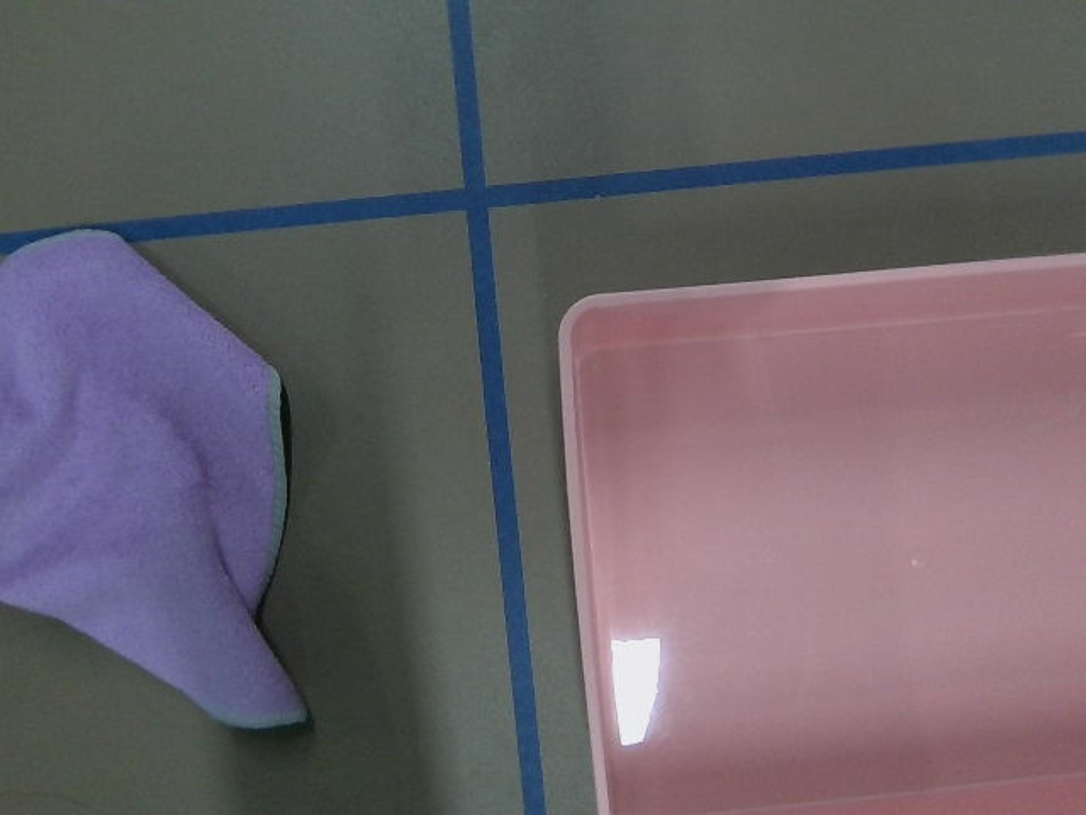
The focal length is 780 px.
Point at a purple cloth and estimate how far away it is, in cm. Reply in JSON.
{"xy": [145, 483], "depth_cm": 34.5}
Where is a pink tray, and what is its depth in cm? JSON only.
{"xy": [827, 471], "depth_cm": 36.7}
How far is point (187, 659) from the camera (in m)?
0.339
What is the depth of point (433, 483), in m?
0.368
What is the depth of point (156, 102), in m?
0.368
